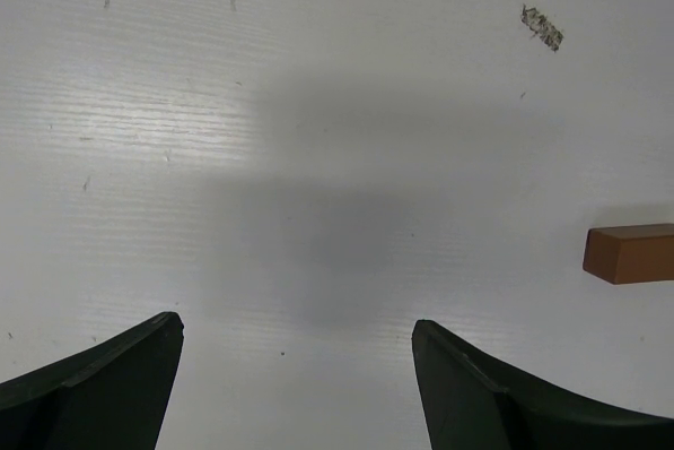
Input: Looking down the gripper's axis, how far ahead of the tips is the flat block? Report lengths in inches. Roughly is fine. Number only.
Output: 4
